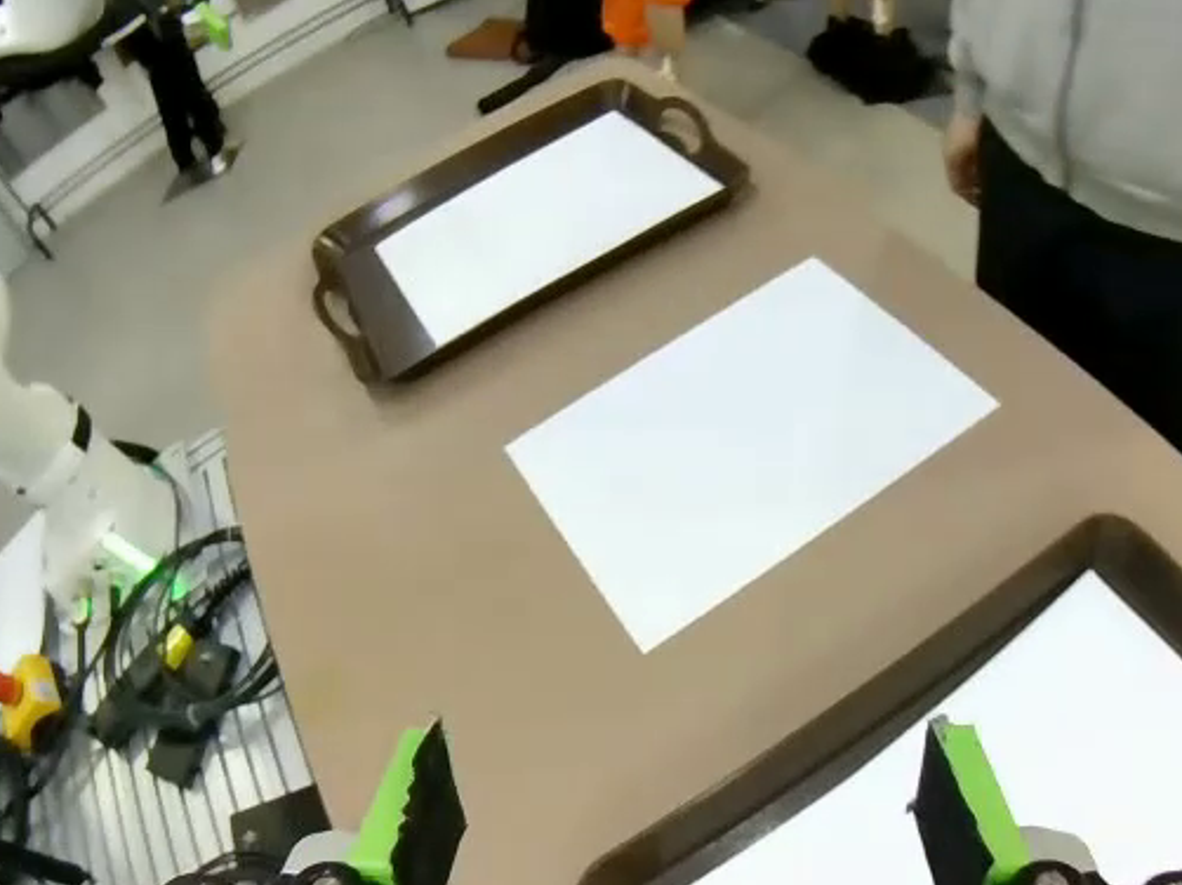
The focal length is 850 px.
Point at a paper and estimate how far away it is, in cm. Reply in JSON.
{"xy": [745, 436], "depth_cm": 58.9}
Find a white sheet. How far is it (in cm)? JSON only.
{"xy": [1112, 749], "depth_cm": 41.2}
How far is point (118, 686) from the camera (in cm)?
70.3
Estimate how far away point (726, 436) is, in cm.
59.2
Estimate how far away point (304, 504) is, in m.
0.643
